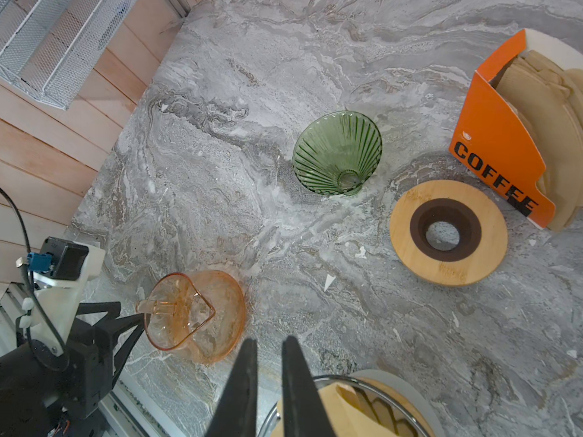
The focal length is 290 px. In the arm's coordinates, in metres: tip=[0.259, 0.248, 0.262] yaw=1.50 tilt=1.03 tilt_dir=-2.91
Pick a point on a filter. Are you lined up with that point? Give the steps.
Filter: at (358, 418)
Going straight down, the gripper lands at: (265, 353)
Offset right in the picture ~ 0.010 m
Offset up in the picture ~ -0.027 m
Picture right, in the arm's axes = (cos(yaw), sin(yaw)) = (cos(1.50), sin(1.50)) = (0.071, 0.997)
Picture up, in the arm's axes = (-sin(yaw), cos(yaw)) = (-0.997, 0.071)
Move = offset right * picture right + offset up * picture up = 0.010 * (0.071, 0.997) + (-0.027) * (-0.997, 0.071) = (0.028, 0.008) m
Target = tip + move = (0.259, 0.248) + (0.028, 0.008) = (0.287, 0.256) m
Length of the move = sqrt(0.028**2 + 0.008**2) = 0.029 m
Lined up (within 0.02 m)? 0.029 >= 0.02, so no
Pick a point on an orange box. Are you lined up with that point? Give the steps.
Orange box: at (502, 158)
Going straight down, the gripper lands at: (265, 353)
Offset right in the picture ~ 0.143 m
Offset up in the picture ~ 0.143 m
Picture right, in the arm's axes = (cos(yaw), sin(yaw)) = (cos(1.50), sin(1.50)) = (0.071, 0.997)
Picture up, in the arm's axes = (-sin(yaw), cos(yaw)) = (-0.997, 0.071)
Move = offset right * picture right + offset up * picture up = 0.143 * (0.071, 0.997) + 0.143 * (-0.997, 0.071) = (-0.132, 0.153) m
Target = tip + move = (0.259, 0.248) + (-0.132, 0.153) = (0.127, 0.401) m
Length of the move = sqrt((-0.132)**2 + 0.153**2) = 0.202 m
Lined up (within 0.02 m)? 0.202 >= 0.02, so no
